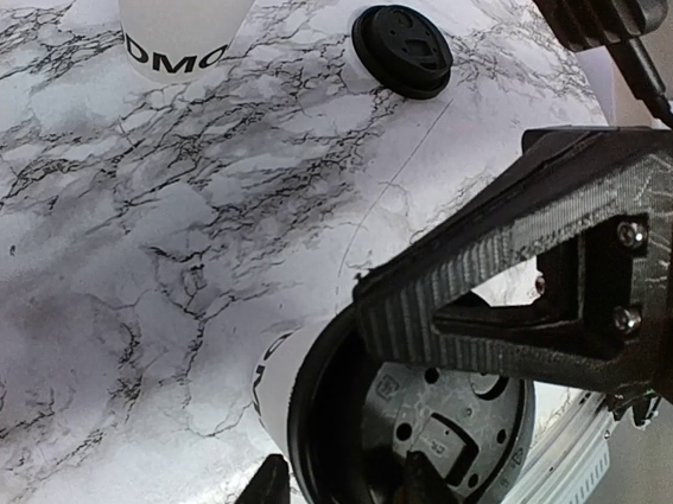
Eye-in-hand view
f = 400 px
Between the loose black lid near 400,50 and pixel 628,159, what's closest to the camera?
pixel 628,159

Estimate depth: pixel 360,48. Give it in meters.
0.269 m

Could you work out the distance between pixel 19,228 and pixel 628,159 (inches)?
9.3 in

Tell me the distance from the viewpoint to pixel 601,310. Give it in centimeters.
8.3 cm

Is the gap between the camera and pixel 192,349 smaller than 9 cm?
no

